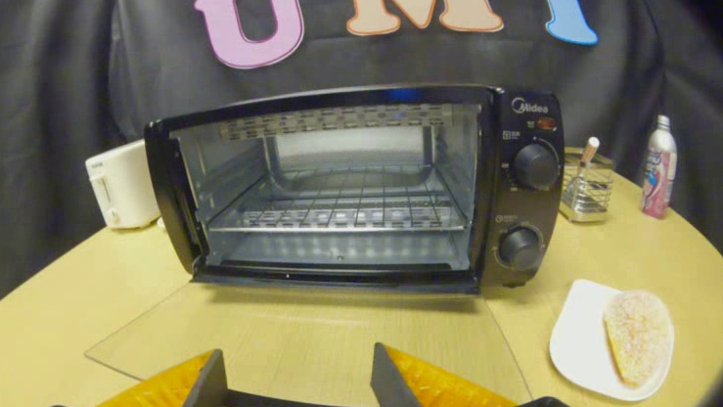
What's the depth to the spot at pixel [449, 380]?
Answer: 10.4 cm.
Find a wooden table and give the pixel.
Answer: [64, 324]
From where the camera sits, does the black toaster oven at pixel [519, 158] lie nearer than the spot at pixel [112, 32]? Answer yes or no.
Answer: Yes.
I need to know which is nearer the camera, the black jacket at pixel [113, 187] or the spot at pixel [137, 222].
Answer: No black jacket in this image.
